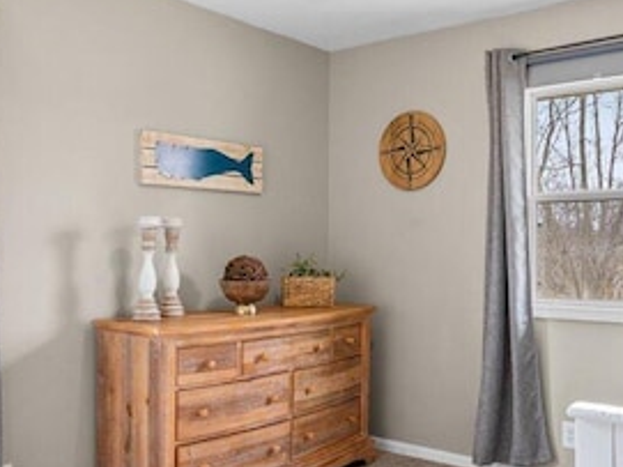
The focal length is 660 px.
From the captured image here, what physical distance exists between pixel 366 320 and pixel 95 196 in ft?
4.78

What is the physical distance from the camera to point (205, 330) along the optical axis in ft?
8.97

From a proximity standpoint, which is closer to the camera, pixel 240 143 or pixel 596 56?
pixel 596 56

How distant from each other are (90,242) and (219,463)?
1081mm

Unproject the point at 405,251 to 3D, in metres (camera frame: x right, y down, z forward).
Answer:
(0.55, 0.11, 3.71)

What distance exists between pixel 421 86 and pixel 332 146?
2.31ft

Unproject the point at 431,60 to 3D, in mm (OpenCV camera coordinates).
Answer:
(674, -949, 3630)

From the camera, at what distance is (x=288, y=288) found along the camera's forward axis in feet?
11.5

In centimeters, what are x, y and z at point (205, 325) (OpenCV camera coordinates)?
(-42, 38, 279)

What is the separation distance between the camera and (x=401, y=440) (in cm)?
370

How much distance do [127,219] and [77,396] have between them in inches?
30.9

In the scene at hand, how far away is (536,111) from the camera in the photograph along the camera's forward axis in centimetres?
332

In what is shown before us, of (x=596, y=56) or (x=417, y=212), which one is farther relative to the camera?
(x=417, y=212)

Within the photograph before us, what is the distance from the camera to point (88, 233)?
9.73 ft

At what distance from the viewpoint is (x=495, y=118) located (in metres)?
3.26

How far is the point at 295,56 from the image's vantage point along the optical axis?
393 cm

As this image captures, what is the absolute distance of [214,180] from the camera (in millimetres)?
3455

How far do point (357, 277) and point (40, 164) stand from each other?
1.83 m

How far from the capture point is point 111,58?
306 centimetres

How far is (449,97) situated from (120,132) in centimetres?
168
